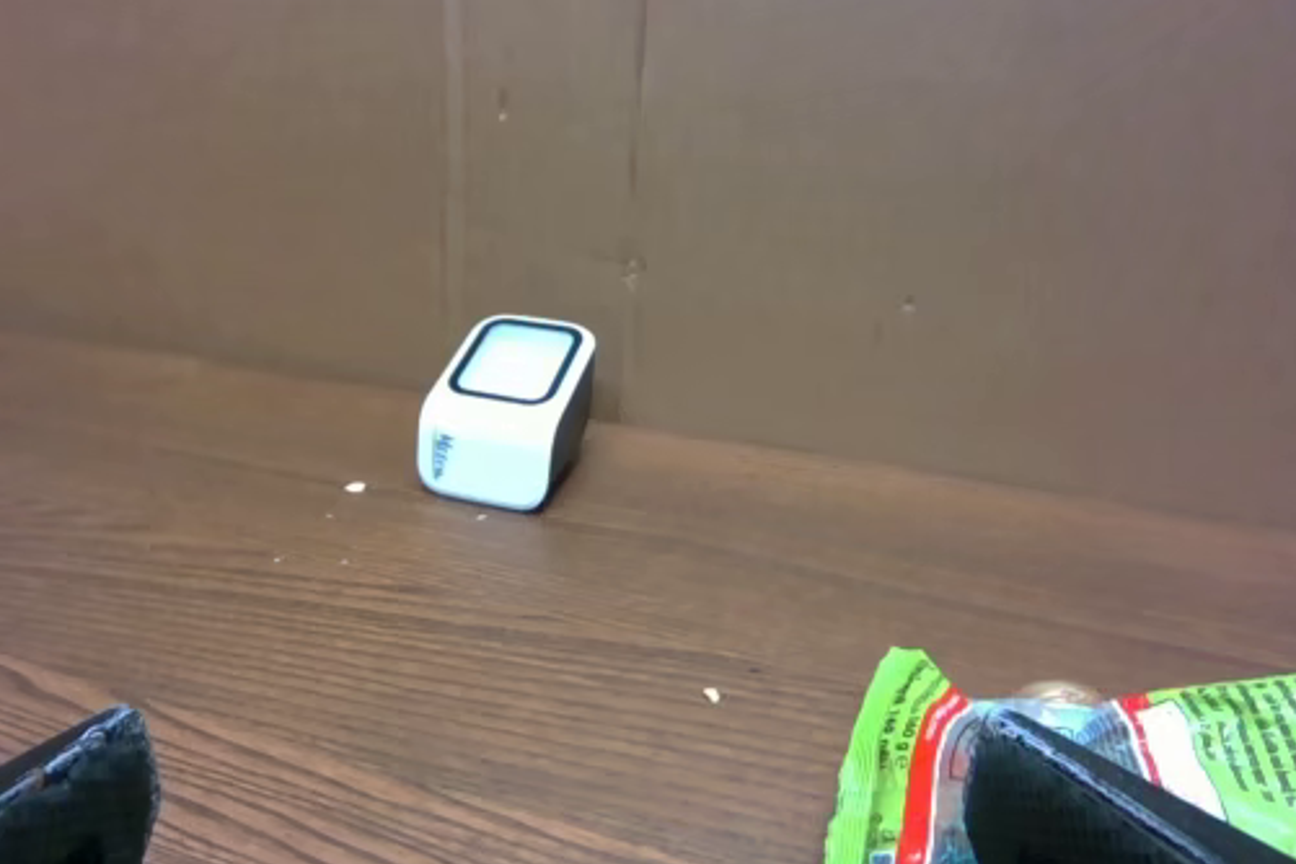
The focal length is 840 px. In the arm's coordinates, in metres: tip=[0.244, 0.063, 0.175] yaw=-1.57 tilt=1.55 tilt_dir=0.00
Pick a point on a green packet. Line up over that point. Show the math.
Green packet: at (1268, 748)
Spot straight below the gripper: below the image
Error right in the image ~ 0.205 m
Error up in the image ~ 0.106 m
Image right, in the arm's axes = (cos(yaw), sin(yaw)) = (cos(-1.57), sin(-1.57)) = (0.001, -1.000)
Image up, in the arm's axes = (-sin(yaw), cos(yaw)) = (1.000, 0.001)
Move = error right * image right + error up * image up = 0.205 * (0.001, -1.000) + 0.106 * (1.000, 0.001) = (0.106, -0.205) m
Goal = tip + move = (0.244, 0.063) + (0.106, -0.205) = (0.350, -0.142) m
Length of the move = sqrt(0.106**2 + (-0.205)**2) = 0.231 m
Already lined up (within 0.02 m)? 0.231 >= 0.02, so no
